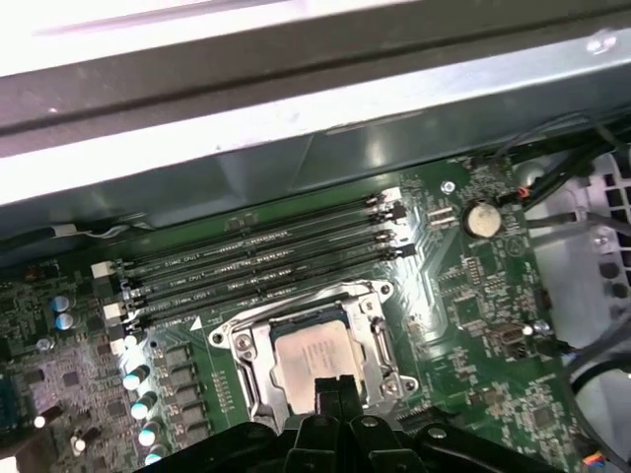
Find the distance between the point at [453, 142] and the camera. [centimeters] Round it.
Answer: 19cm
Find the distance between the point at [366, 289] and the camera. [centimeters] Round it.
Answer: 21cm
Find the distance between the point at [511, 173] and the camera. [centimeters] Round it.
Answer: 23cm
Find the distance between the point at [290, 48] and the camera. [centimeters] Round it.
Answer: 6cm
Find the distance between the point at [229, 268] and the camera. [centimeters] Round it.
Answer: 21cm
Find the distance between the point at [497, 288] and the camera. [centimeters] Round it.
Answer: 23cm
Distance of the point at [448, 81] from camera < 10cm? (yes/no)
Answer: yes
